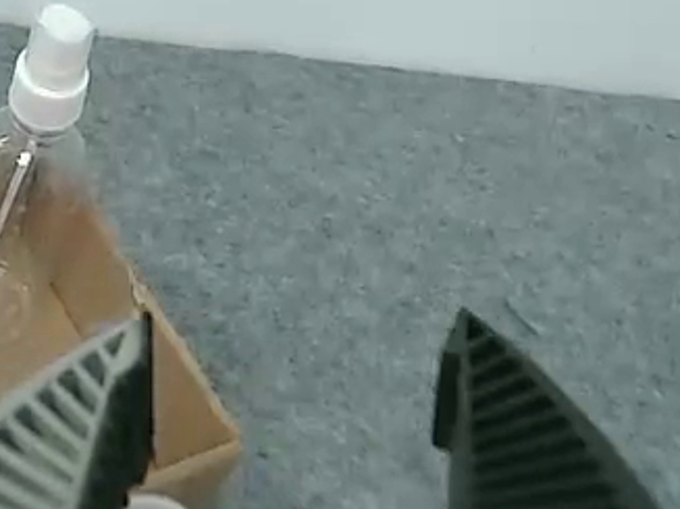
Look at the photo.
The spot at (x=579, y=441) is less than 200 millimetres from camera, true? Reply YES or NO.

YES.

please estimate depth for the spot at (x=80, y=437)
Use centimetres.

10.1 centimetres.

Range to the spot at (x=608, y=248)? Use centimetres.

60.5 centimetres.

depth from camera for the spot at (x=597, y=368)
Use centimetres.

51.6 centimetres.

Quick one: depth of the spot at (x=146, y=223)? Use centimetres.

44.4 centimetres.

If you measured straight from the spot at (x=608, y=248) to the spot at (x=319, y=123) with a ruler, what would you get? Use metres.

0.198 metres.

